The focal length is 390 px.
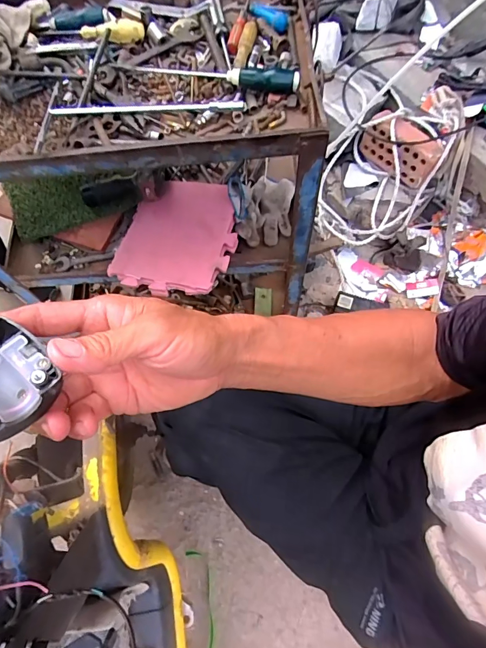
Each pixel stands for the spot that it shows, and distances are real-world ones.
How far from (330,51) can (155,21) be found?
781 mm

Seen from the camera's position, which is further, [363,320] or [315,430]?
[315,430]

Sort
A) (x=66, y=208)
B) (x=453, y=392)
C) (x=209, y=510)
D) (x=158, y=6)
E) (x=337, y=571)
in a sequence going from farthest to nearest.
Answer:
(x=209, y=510)
(x=66, y=208)
(x=158, y=6)
(x=337, y=571)
(x=453, y=392)

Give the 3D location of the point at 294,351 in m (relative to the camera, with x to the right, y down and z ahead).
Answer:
(0.041, 0.024, 0.322)

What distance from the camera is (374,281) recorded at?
4.056 feet

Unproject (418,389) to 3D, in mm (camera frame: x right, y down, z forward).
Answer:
(167, 65, 380)

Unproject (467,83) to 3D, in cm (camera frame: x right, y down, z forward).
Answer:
(64.3, -68.7, 120.0)

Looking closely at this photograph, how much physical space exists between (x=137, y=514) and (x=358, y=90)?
1.369 meters

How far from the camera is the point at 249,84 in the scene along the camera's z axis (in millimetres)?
587

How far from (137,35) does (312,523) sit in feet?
2.454

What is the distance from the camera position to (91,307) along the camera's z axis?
0.852 ft

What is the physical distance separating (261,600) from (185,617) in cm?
27.1

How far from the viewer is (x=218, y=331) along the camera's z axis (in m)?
0.277

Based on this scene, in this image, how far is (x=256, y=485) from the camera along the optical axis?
1.548 ft

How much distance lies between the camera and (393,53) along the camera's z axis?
4.112ft

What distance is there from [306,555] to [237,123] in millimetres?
590

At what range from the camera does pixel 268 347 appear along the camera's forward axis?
12.21 inches

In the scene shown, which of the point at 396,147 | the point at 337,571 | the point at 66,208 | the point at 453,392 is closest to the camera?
the point at 453,392

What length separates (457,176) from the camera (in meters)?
1.168

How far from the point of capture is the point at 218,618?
898 millimetres

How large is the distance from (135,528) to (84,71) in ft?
3.230

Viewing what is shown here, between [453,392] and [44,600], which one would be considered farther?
[453,392]
